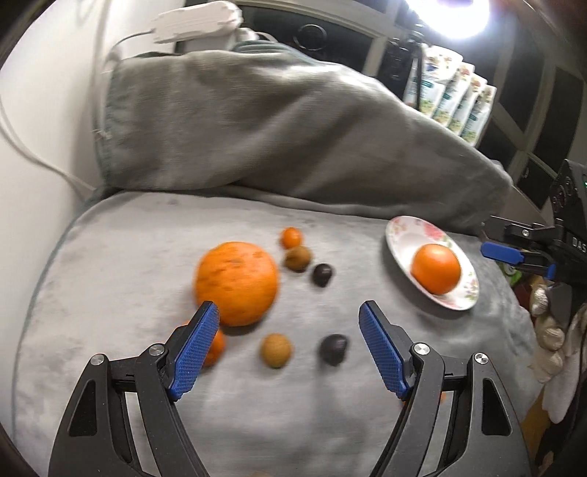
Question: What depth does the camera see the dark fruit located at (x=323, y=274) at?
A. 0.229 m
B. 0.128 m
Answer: A. 0.229 m

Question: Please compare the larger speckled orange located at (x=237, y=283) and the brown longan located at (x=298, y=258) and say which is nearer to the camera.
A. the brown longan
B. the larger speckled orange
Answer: B. the larger speckled orange

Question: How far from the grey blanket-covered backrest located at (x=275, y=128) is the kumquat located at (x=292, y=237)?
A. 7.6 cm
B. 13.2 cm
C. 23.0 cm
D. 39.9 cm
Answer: B. 13.2 cm

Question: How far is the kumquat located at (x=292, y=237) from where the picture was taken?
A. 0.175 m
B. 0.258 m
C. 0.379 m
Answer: B. 0.258 m

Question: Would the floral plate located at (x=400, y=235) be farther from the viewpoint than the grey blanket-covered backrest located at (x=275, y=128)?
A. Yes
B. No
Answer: A. Yes

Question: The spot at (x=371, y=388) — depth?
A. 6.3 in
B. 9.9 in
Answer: A. 6.3 in

